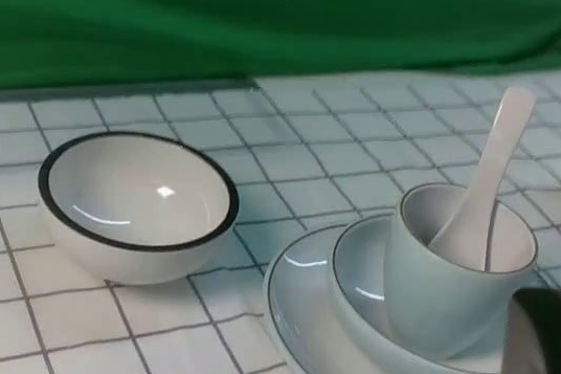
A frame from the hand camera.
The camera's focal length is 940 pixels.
Is the bowl @ x=137, y=193 small enough across to fit a 0.062m opening?
=> No.
Estimate the camera's range to the bowl @ x=137, y=193. In metres, please.
=> About 0.559m.
